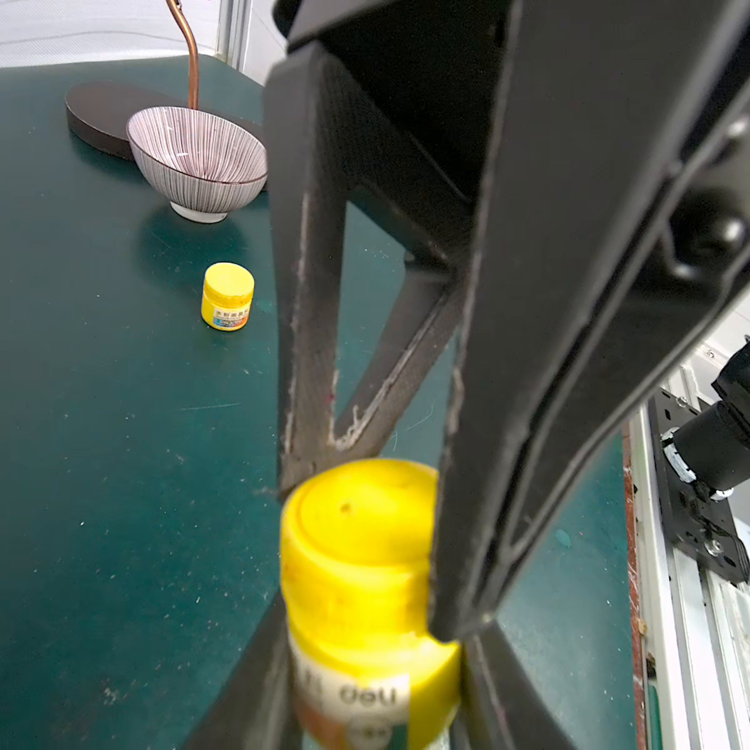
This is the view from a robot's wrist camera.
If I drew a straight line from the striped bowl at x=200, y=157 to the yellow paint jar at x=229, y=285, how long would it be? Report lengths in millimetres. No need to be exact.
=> 172 mm
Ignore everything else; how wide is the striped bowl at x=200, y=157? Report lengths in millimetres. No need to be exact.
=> 114 mm
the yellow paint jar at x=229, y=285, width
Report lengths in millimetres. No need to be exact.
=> 32 mm
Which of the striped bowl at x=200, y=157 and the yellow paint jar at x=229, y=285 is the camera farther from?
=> The striped bowl
